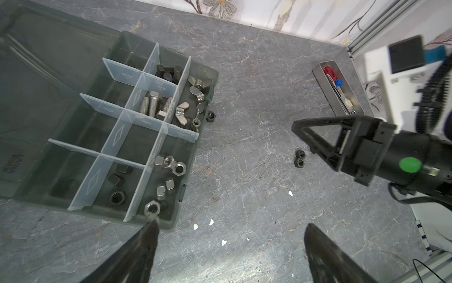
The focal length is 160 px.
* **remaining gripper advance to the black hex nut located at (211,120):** 26.7 cm.
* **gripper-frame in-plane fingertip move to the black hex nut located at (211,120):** Left 4.0 cm / down 3.2 cm.
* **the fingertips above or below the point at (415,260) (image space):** Above.
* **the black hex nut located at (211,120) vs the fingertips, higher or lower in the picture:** Higher.
